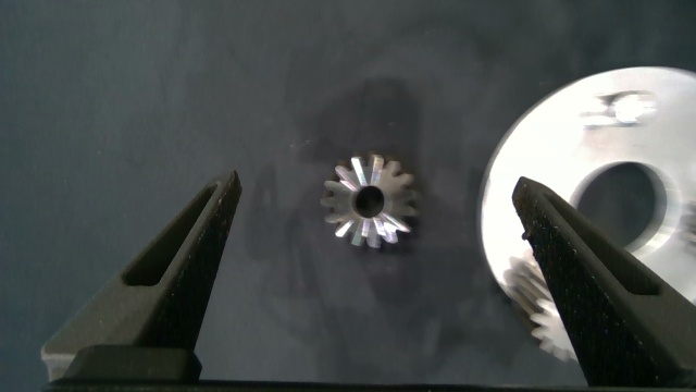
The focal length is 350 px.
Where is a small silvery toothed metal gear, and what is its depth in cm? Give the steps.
Pixel: (368, 200)
Edges: (329, 206), (414, 196)
Apparent span = sqrt((414 - 329)^2 + (206 - 196)^2) = 86 px
Physical span: about 3.9 cm
Distance = focal length * physical span / apparent span = 350 * 3.9 / 86 = 15.9 cm
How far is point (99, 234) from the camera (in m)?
0.188
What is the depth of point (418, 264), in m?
0.190
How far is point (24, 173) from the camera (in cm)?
18.2
